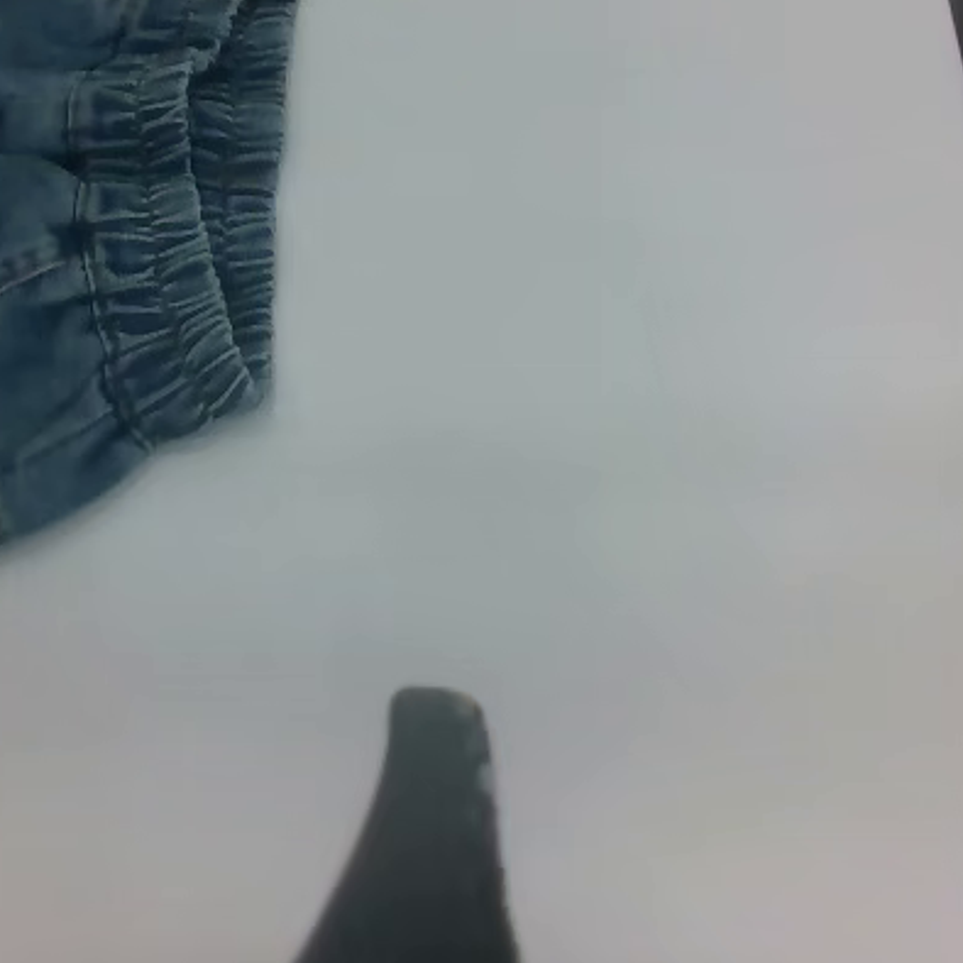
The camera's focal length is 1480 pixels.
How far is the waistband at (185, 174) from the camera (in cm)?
53.1
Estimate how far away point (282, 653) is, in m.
0.454
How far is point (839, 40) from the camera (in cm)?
56.3
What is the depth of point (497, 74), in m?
0.569
